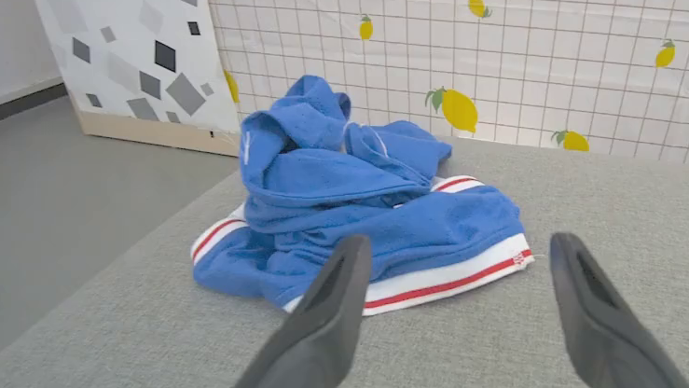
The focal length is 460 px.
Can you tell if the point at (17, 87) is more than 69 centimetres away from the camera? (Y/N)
Y
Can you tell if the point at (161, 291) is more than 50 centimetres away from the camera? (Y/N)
N
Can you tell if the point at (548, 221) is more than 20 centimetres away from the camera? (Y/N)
Y
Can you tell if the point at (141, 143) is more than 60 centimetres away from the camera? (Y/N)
Y
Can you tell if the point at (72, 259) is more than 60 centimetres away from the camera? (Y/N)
Y
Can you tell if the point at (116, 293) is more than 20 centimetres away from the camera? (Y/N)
Y
